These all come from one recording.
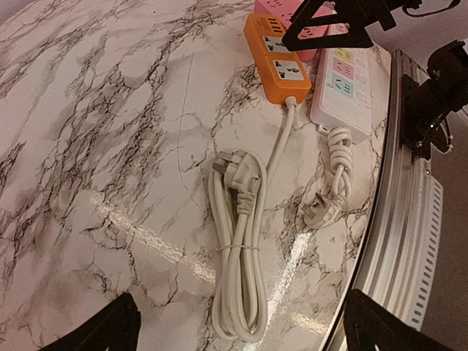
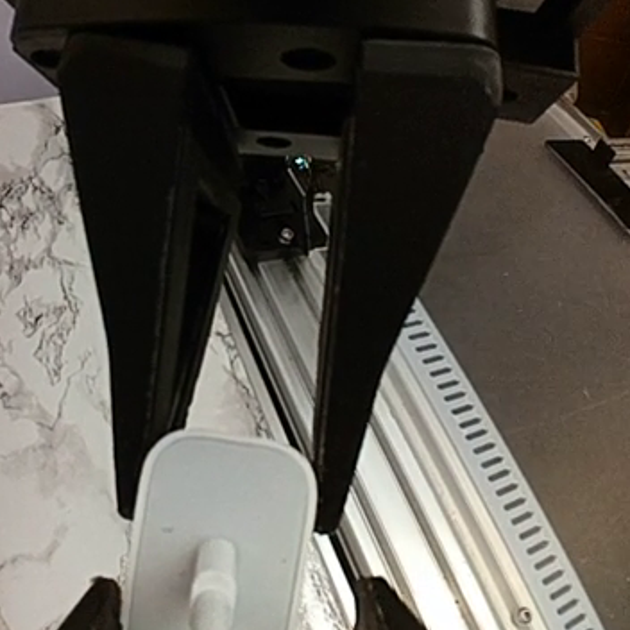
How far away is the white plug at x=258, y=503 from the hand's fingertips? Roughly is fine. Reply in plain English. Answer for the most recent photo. 0.02 metres, roughly.
